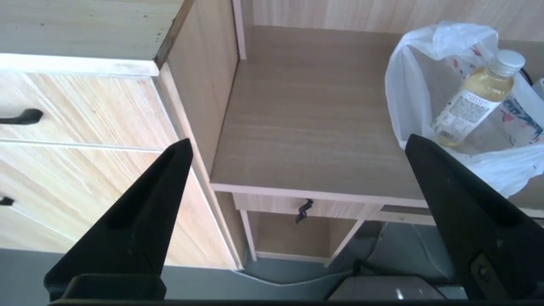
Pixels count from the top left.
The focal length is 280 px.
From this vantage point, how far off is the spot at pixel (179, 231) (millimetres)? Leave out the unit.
647
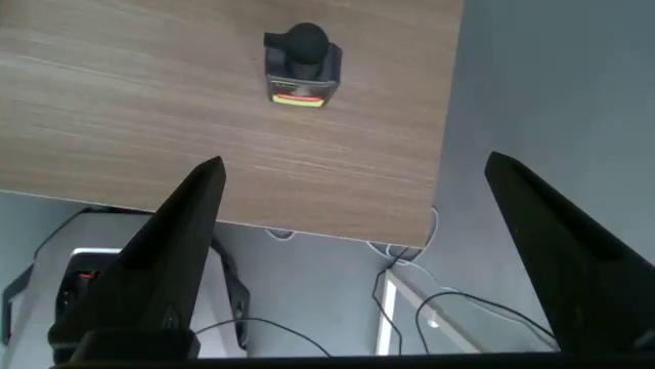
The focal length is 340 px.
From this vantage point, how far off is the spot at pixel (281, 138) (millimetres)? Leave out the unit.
356
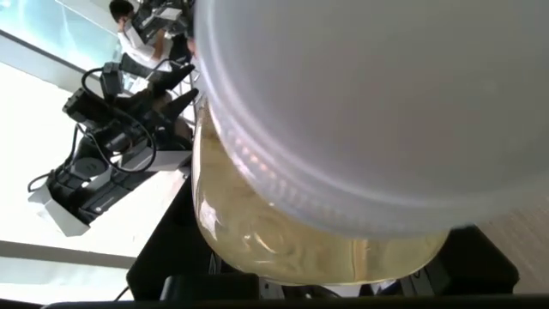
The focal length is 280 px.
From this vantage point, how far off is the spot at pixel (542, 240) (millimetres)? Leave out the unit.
330
